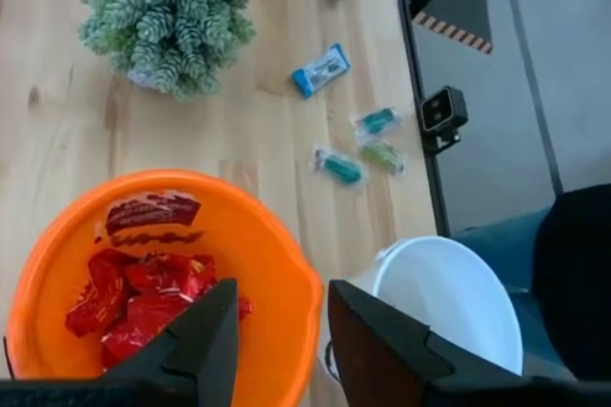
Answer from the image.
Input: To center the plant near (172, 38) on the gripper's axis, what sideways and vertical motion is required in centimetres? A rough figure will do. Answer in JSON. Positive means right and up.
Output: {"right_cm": -7, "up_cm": 9}
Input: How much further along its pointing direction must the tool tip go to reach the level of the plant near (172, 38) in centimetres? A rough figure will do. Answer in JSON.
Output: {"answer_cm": 24}
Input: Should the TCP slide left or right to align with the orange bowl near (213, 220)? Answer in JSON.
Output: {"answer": "left"}
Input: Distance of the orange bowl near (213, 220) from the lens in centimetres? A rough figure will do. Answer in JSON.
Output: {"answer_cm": 28}
